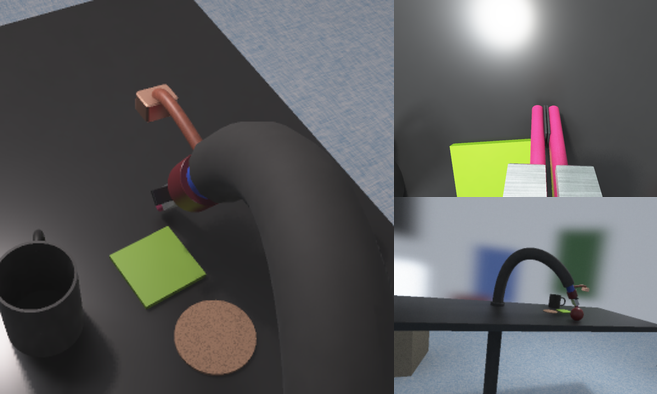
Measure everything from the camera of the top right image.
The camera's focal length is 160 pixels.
**Now find how far pixel (640, 110) is from the tile at (486, 165).
A) 33 millimetres B) 309 millimetres C) 70 millimetres D) 147 millimetres**
D)

**How far is pixel (552, 99) located from pixel (453, 132)?
A) 29 millimetres B) 100 millimetres C) 54 millimetres D) 185 millimetres**
B)

**camera to the tile at (486, 165) distance pls
A) 152 millimetres B) 92 millimetres**
A)

**Roughly how far is pixel (613, 37) from pixel (559, 78) in the actual scene?
A) 123 millimetres B) 56 millimetres**
B)

**Compare the depth of pixel (613, 37) and pixel (443, 132). Which is farther?
A) pixel (443, 132) B) pixel (613, 37)**
A)

**From the camera, how far is pixel (576, 63)?
A) 138 millimetres B) 586 millimetres C) 362 millimetres D) 224 millimetres**
A)

